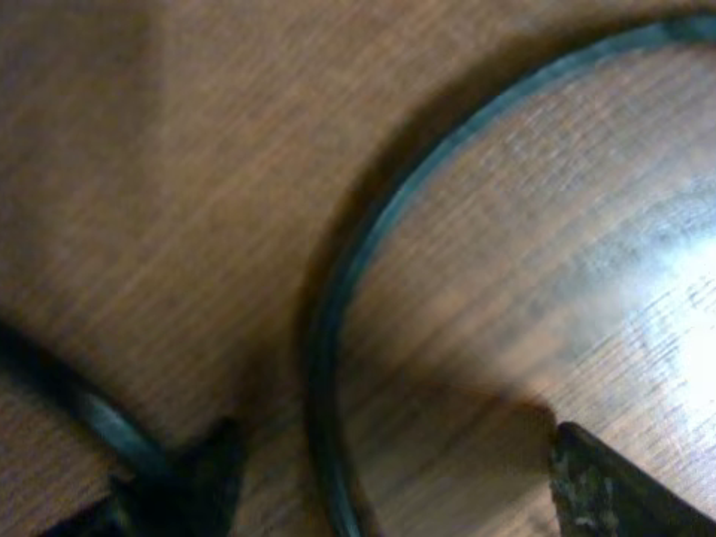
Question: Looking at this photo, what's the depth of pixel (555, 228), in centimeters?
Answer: 9

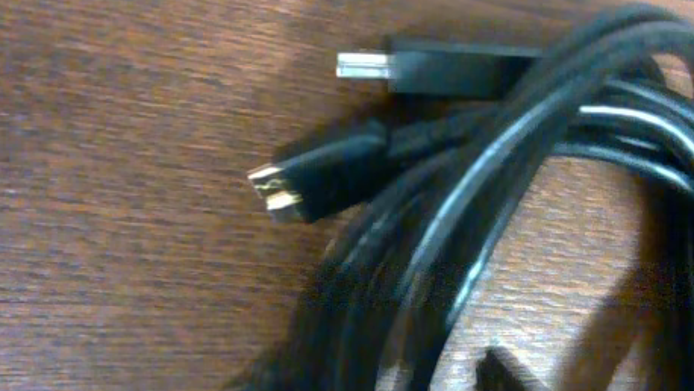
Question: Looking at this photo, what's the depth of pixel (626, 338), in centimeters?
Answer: 12

